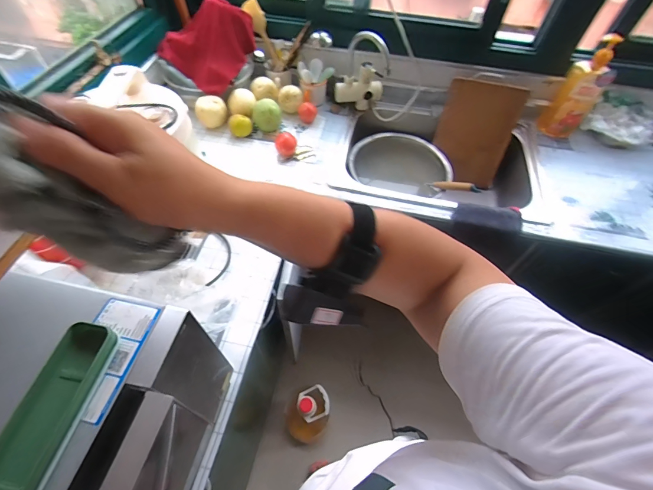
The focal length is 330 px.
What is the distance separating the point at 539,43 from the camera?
1006 millimetres

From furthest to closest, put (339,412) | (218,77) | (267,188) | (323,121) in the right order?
(339,412), (323,121), (218,77), (267,188)

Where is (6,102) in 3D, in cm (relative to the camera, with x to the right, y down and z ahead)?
(-16.2, -7.2, 16.6)

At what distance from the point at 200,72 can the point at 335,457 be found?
1.380 m

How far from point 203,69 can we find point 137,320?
894mm

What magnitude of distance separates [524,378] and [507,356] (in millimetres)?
16

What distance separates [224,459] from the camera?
1.079 m

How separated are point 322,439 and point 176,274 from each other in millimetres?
871

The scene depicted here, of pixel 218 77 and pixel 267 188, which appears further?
pixel 218 77

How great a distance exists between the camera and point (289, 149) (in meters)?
0.955

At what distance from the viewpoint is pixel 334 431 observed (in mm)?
1221

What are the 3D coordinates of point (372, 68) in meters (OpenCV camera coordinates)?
(0.144, -0.549, 1.019)

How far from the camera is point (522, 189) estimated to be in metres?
0.969

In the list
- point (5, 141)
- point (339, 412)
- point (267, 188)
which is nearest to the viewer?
point (5, 141)

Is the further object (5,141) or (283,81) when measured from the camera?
(283,81)

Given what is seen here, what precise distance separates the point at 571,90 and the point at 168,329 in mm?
1197

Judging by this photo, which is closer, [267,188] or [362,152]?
[267,188]

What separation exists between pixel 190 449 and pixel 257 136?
32.64 inches

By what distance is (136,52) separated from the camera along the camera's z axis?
974 millimetres

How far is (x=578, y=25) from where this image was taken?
0.851 meters

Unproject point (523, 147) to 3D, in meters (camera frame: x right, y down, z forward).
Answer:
(0.628, -0.309, 1.044)

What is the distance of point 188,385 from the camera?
0.432 meters

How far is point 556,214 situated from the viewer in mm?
874
